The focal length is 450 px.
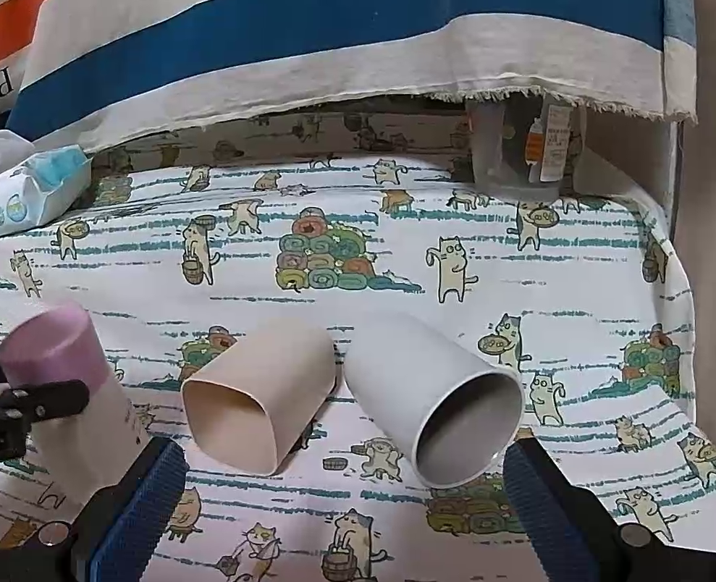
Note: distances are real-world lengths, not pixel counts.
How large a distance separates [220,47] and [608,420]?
0.44 metres

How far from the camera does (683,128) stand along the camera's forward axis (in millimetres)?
289

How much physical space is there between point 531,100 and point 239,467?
325 mm

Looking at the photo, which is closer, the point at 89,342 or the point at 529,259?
the point at 89,342

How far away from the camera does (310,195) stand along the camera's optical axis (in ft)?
1.13

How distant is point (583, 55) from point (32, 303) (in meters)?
0.51

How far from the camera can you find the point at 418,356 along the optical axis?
26.9 centimetres

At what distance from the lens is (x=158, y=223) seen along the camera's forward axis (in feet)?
1.09

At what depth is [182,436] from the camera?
301 mm

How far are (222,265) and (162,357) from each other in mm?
111

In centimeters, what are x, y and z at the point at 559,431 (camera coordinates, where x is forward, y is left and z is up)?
(29.7, -15.2, -10.3)

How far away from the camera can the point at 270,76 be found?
0.33m

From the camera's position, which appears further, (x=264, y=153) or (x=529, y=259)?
(x=264, y=153)

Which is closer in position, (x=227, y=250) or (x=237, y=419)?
(x=237, y=419)

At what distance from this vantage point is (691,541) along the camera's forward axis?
7.13 inches

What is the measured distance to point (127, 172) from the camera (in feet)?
1.47

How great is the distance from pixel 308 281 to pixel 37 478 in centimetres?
26.1

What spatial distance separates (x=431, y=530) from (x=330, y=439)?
10.4 cm

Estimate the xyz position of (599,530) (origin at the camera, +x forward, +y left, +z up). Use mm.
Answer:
(67, -47, -45)

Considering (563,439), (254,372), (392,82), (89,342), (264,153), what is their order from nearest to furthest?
(89,342)
(254,372)
(563,439)
(392,82)
(264,153)

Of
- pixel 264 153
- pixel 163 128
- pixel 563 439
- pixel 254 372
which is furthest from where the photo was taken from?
pixel 264 153

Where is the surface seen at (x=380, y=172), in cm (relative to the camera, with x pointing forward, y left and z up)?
(39.8, -2.1, 10.9)

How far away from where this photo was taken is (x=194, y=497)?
243 mm
